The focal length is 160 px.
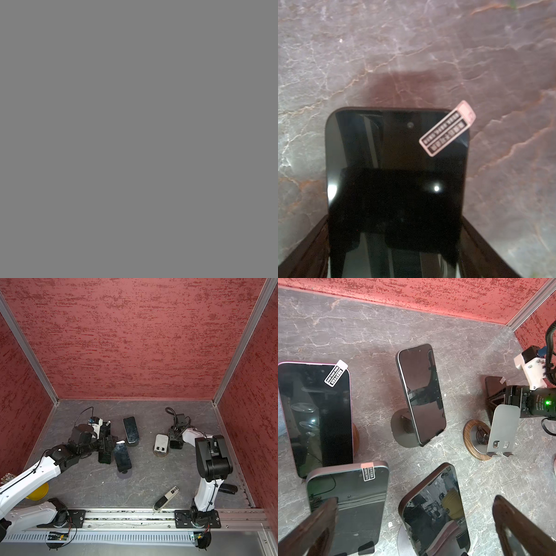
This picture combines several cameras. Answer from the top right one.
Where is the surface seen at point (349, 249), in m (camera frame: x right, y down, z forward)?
(-0.036, 0.055, 0.079)

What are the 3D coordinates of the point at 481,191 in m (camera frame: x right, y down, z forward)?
(0.042, 0.034, 0.119)

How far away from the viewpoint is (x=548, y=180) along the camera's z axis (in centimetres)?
12.6

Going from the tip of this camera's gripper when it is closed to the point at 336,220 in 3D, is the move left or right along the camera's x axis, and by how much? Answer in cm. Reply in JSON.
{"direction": "left", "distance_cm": 2.4}

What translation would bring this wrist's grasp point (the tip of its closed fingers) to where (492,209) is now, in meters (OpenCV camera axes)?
(0.068, -0.003, 0.026)

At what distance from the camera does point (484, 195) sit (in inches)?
4.68

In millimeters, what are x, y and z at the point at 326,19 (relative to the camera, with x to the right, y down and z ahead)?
(-67, -84, 104)

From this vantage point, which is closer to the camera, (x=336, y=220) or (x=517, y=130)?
(x=336, y=220)

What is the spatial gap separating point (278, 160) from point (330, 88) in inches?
2.39

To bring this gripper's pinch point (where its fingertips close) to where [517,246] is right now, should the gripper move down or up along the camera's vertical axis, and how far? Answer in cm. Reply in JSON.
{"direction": "down", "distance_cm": 2.0}

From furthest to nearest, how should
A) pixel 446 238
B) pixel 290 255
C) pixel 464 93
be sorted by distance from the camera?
pixel 464 93 > pixel 446 238 > pixel 290 255

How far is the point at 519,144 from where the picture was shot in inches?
4.87

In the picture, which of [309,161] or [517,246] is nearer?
[309,161]

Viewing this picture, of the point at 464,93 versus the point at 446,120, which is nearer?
the point at 446,120

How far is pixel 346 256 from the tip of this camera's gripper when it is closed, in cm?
2.6

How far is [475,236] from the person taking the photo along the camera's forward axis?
0.080 meters

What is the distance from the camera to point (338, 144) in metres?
0.073

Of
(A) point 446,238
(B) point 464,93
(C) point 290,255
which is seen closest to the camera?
(C) point 290,255

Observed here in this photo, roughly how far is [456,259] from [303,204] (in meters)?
0.100

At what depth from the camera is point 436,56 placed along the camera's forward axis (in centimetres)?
11.6

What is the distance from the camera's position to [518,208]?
0.401ft

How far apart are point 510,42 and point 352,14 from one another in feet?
0.384

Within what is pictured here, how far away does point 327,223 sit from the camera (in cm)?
8.0

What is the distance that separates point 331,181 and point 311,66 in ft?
0.270

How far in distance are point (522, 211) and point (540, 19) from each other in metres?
0.129

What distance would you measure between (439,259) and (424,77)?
103 mm

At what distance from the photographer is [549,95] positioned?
0.421 feet
